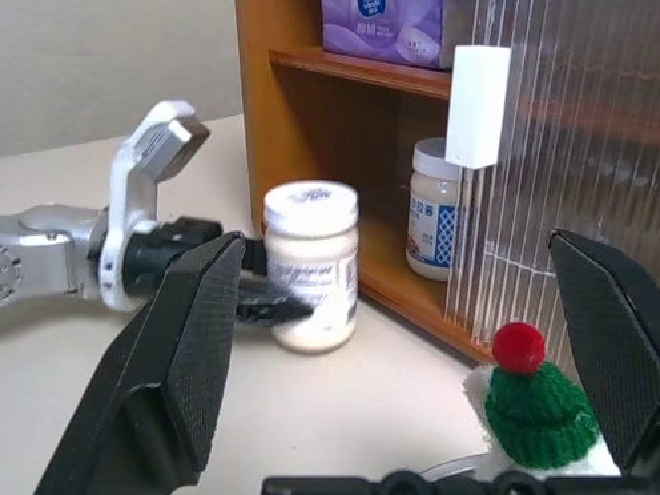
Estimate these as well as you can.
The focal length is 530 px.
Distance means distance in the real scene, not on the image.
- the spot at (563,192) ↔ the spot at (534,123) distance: 3.4cm.
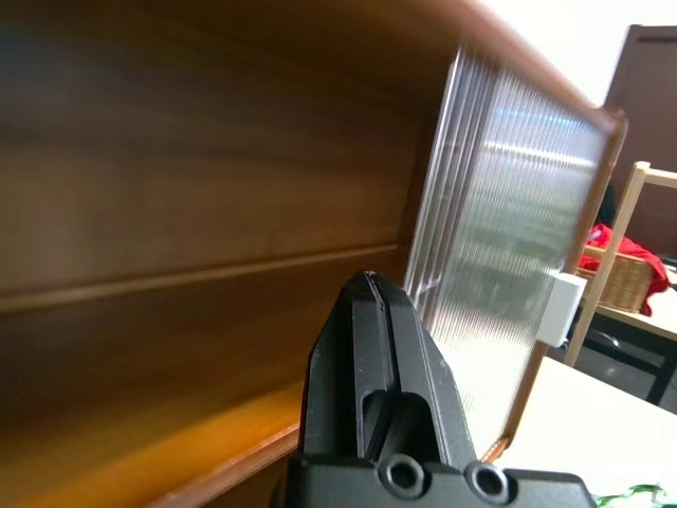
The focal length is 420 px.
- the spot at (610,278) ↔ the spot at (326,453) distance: 128.4cm.
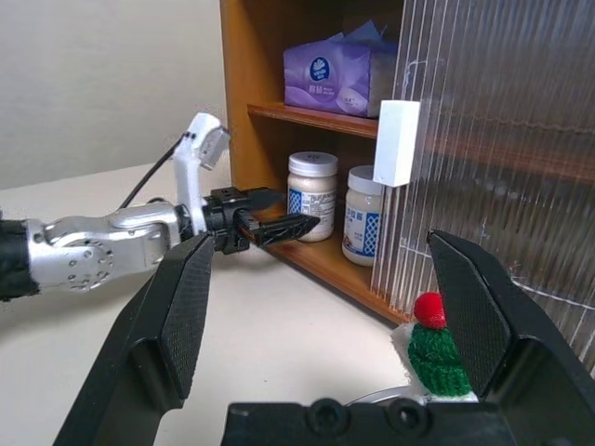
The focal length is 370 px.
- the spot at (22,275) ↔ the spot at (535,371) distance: 30.0cm.
